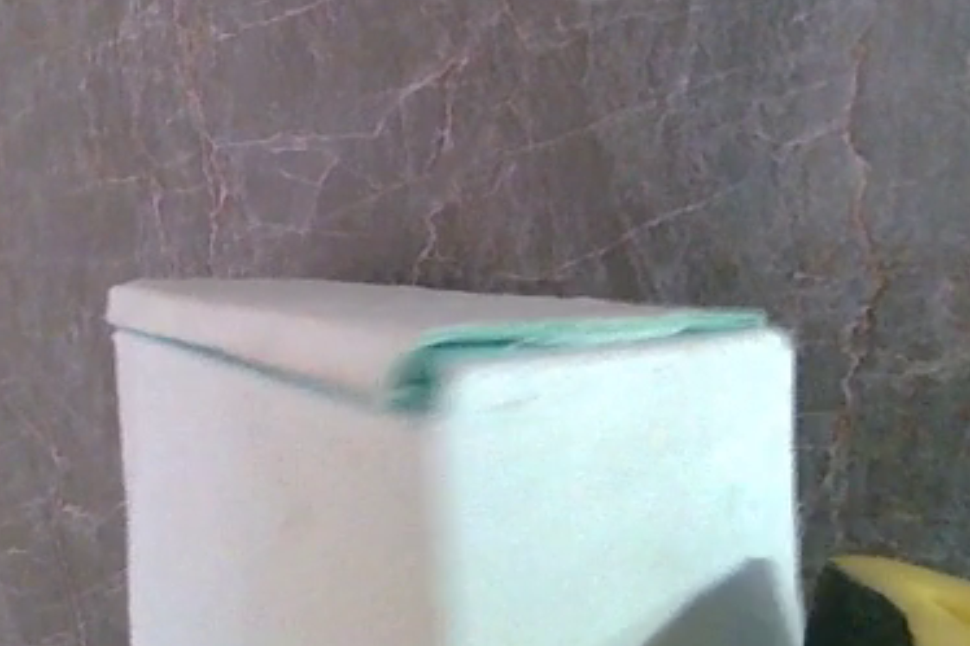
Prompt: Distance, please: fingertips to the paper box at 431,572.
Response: 1.2 centimetres

